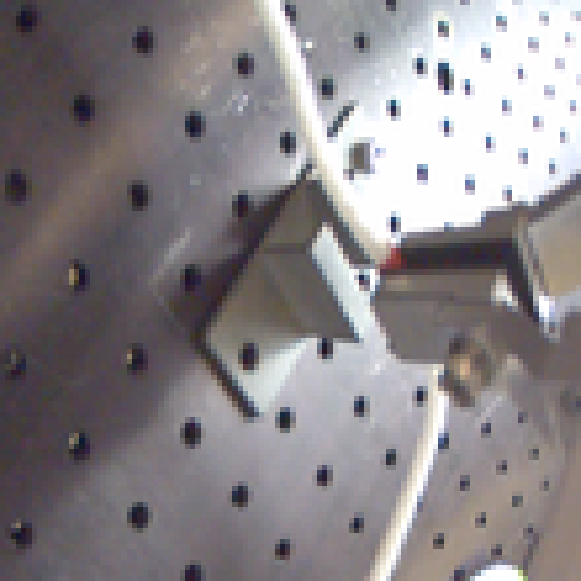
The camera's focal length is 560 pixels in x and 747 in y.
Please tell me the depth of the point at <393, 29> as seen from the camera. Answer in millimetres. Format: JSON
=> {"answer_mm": 216}
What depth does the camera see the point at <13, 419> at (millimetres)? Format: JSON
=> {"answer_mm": 132}
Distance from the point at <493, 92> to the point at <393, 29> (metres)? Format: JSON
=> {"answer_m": 0.075}
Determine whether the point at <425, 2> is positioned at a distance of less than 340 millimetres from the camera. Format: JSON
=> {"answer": true}
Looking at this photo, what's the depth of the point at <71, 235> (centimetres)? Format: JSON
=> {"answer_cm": 14.2}
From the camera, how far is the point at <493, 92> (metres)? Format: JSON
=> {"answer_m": 0.261}
